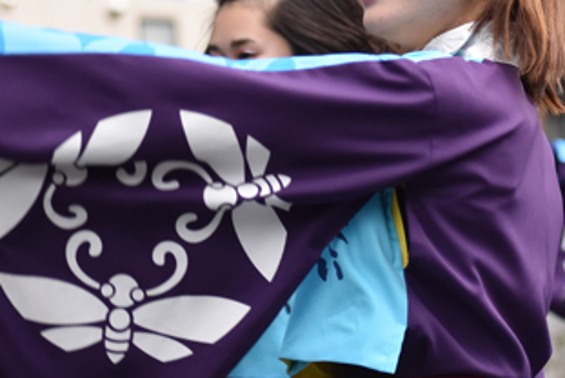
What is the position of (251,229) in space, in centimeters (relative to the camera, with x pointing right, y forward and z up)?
(-4, 454, -6)

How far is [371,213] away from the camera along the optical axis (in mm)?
4554

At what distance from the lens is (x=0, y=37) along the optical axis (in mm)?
4235

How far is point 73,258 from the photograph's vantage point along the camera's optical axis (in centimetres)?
456

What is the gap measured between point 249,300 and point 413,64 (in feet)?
1.28

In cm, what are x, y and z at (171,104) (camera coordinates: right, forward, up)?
(-14, 435, 11)

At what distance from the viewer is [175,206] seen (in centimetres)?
450

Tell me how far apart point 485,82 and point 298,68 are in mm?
306

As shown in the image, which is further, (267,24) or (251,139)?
(267,24)

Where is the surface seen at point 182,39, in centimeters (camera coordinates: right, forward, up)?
(-150, 5039, 225)

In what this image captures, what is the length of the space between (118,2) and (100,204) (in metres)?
44.6

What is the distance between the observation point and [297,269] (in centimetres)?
452

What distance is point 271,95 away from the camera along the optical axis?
437 cm

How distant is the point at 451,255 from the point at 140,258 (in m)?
0.44

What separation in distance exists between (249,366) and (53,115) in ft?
4.41

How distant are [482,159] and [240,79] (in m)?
0.38

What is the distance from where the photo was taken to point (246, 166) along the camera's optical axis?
14.5ft

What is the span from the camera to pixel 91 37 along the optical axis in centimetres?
439

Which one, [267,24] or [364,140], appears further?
[267,24]

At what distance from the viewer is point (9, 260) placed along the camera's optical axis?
14.9 feet
